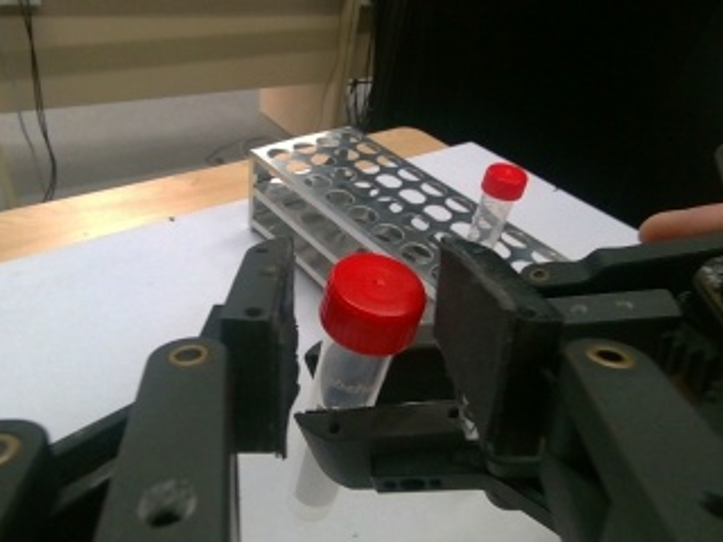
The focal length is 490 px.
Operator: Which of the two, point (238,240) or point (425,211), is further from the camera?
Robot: That would be point (238,240).
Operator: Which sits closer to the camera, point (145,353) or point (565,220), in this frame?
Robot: I'd say point (145,353).
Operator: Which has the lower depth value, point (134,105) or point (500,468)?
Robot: It looks like point (500,468) is nearer.
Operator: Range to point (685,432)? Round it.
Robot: Roughly 2 inches from the viewpoint.
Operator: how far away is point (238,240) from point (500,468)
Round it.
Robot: About 13 inches apart.
